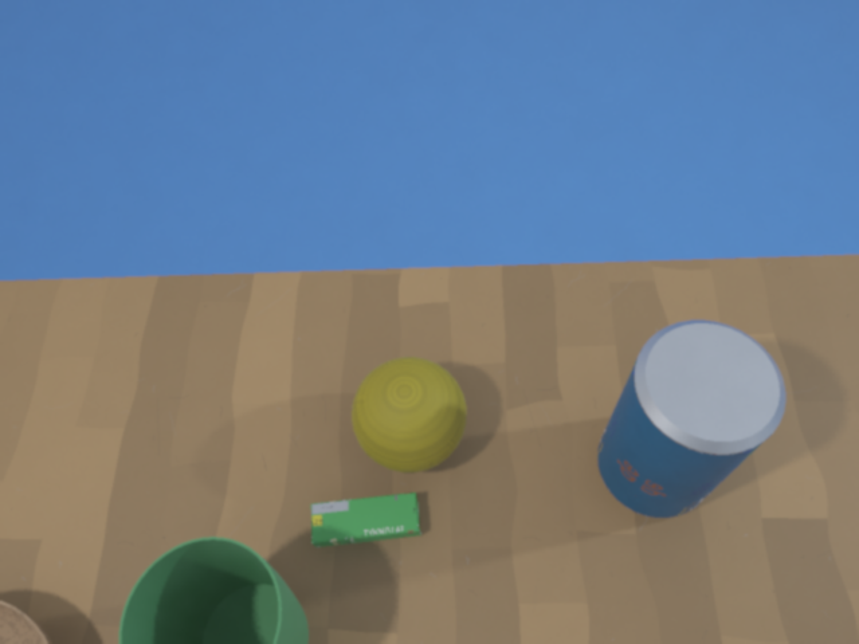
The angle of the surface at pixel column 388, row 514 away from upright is 90 degrees.
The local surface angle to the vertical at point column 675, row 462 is 0 degrees.
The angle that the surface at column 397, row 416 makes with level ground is 24 degrees.
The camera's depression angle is 61 degrees.
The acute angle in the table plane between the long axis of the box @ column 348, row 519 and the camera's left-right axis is 6 degrees.
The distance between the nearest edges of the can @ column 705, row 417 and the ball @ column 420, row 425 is 3.1 inches.
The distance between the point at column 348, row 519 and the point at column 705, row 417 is 8.1 inches.
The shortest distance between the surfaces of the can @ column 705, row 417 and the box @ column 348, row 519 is 4.3 inches.
